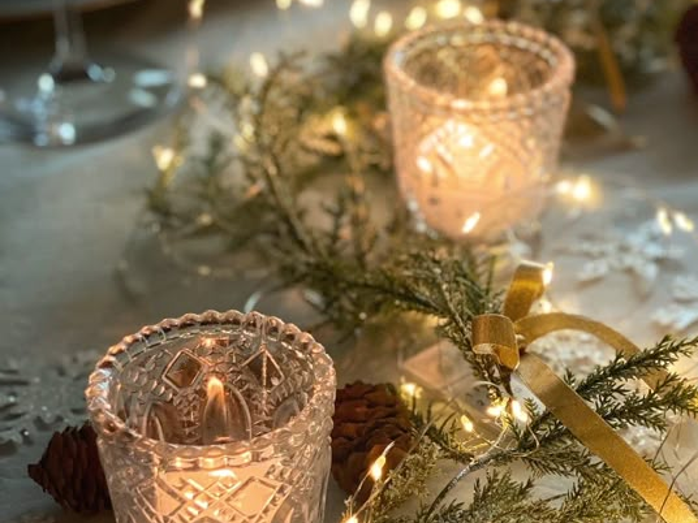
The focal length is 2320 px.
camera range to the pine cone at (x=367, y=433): 67.2cm
